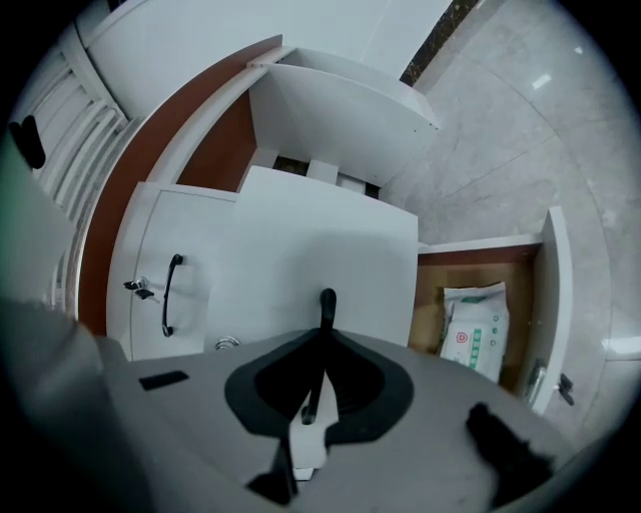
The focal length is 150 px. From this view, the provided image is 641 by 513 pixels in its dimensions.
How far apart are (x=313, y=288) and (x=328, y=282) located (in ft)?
0.037

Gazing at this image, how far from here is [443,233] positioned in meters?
0.383

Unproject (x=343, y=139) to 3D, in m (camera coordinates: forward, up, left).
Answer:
(0.552, 0.503, -0.085)

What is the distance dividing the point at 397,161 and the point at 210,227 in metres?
0.772

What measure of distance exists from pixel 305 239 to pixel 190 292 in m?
0.177

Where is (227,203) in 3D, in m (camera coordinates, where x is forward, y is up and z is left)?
(0.188, 0.075, 0.136)

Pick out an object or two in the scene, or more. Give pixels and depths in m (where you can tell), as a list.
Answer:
- white packet [475,330]
- desk drawer [429,303]
- key [141,293]
- black handle [328,305]: 0.111 m
- white panel [205,250]: 0.173 m

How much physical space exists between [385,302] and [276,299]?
0.280 feet

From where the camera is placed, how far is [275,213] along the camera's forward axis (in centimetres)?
12.0

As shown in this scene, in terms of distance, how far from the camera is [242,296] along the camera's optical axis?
0.095 meters

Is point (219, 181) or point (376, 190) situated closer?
point (219, 181)

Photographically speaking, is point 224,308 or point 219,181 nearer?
point 224,308

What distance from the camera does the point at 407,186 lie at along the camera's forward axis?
59.0cm

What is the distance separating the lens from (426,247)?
217 millimetres

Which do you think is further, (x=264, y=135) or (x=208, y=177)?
(x=264, y=135)

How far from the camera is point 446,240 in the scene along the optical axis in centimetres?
37.0

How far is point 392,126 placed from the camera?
43.9cm

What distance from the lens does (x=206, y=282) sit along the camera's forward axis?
168 mm
